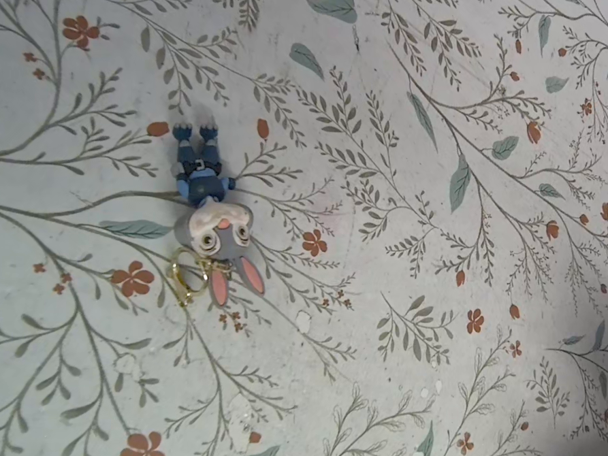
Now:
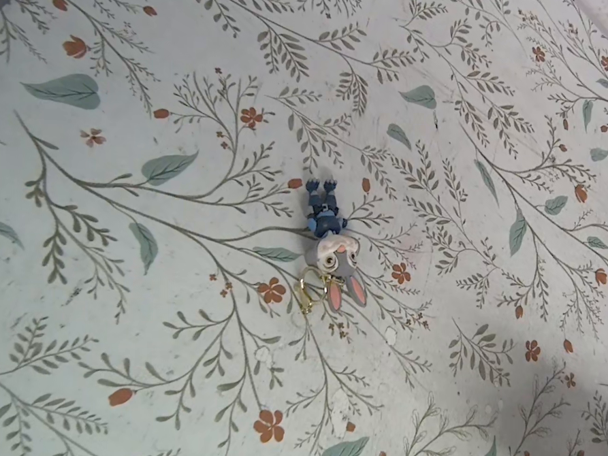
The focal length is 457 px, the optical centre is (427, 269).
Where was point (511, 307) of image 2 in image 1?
[451, 274]
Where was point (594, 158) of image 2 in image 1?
[549, 89]
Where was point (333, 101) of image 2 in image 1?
[209, 8]
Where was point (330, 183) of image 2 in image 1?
[209, 129]
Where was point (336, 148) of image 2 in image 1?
[217, 78]
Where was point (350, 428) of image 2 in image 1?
[255, 439]
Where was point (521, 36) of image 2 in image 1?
out of view
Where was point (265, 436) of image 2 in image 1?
out of view
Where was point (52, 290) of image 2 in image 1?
out of view
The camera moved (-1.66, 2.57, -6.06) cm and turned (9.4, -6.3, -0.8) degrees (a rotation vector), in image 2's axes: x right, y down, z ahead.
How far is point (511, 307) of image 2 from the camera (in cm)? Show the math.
Same point in image 1: (451, 274)
Lens distortion: small
Corrected for the turn = (451, 274) rotated by (-9.4, 6.3, 0.8) degrees = (502, 351)
Disparity in y = 351 - 307 = 44 px
Pixels from centre = 351 - 269 = 82 px
Depth = (focal length × move down - pixels from centre × move ahead) / disparity = (457 × 2.57 - 82 × (-6.06)) / 44 = (1174.49 - (-496.92)) / 44 = 1671.41 / 44 = 38.0 cm
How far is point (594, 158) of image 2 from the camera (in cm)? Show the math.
Same point in image 1: (549, 89)
Lens distortion: small, but non-square pixels can throw off triangulation
Estimated depth ≈ 44.9 cm
